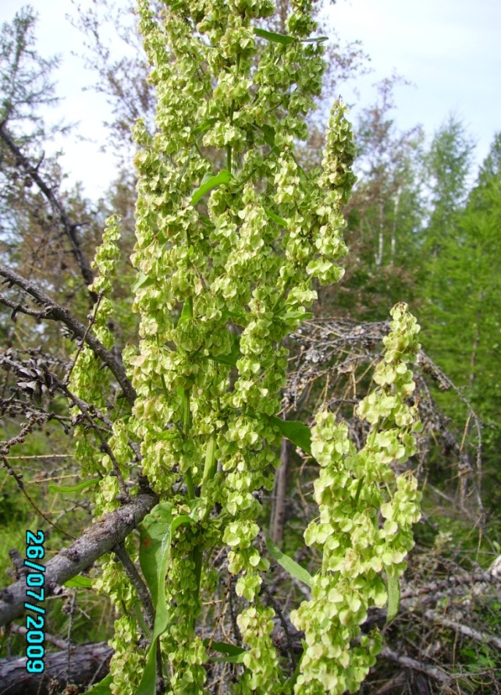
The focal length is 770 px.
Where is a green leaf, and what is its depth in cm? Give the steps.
Pixel: (75, 487)
Endpoints: (50, 490), (98, 481)
Span in the image = sqrt((98 - 50)^2 + (490 - 481)^2) = 49 px
Actual span ≈ 4.5 cm
Distance = focal length * actual span / span in the image = 770 * 4.5 / 49 = 70.7 cm
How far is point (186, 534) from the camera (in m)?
0.671
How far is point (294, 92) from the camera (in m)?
0.694
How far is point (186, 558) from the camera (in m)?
0.679
